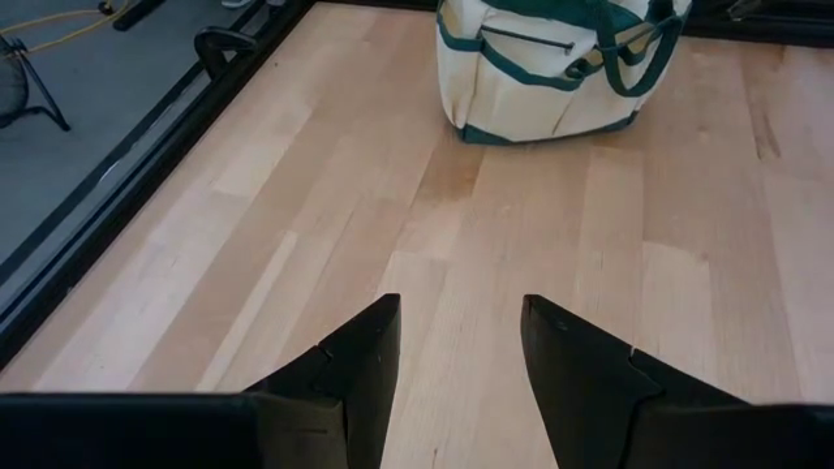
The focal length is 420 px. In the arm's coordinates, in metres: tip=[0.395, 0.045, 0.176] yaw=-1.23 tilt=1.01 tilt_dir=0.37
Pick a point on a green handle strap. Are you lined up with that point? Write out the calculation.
Green handle strap: pixel (670, 26)
Spot straight below the gripper: (451, 455)
Error right in the image ~ 0.167 m
Error up in the image ~ 0.252 m
Image right, in the arm's axes = (cos(yaw), sin(yaw)) = (cos(-1.23), sin(-1.23)) = (0.334, -0.942)
Image up, in the arm's axes = (-sin(yaw), cos(yaw)) = (0.942, 0.334)
Move = error right * image right + error up * image up = 0.167 * (0.334, -0.942) + 0.252 * (0.942, 0.334) = (0.293, -0.073) m
New position = tip + move = (0.395, 0.045) + (0.293, -0.073) = (0.688, -0.028) m
Length of the move = sqrt(0.293**2 + (-0.073)**2) = 0.302 m
Lined up (within 0.02 m)? 0.302 >= 0.02, so no
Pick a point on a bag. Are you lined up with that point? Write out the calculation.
Bag: pixel (551, 64)
Spot straight below the gripper: (451, 455)
Error right in the image ~ 0.084 m
Error up in the image ~ 0.239 m
Image right, in the arm's axes = (cos(yaw), sin(yaw)) = (cos(-1.23), sin(-1.23)) = (0.334, -0.942)
Image up, in the arm's axes = (-sin(yaw), cos(yaw)) = (0.942, 0.334)
Move = error right * image right + error up * image up = 0.084 * (0.334, -0.942) + 0.239 * (0.942, 0.334) = (0.253, 0.001) m
New position = tip + move = (0.395, 0.045) + (0.253, 0.001) = (0.648, 0.046) m
Length of the move = sqrt(0.253**2 + 0.001**2) = 0.253 m
Lined up (within 0.02 m)? 0.253 >= 0.02, so no
